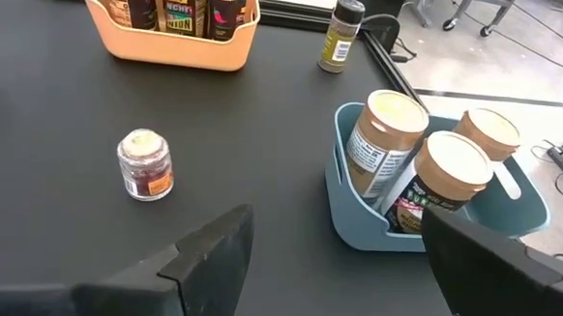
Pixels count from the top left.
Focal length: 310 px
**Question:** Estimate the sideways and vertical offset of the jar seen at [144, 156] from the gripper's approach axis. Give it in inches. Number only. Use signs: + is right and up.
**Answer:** [-6, -1]

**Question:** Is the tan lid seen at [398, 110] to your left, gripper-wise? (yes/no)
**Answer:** No

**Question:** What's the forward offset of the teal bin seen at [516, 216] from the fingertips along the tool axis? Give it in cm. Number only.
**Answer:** 18

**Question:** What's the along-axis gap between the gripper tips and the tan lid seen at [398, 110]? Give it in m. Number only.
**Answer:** 0.18

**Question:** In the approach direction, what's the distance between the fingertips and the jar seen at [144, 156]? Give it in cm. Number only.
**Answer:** 14

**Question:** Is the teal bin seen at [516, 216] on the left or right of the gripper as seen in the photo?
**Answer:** right

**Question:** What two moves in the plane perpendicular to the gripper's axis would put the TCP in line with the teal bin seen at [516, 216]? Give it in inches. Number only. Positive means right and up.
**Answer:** [8, -4]

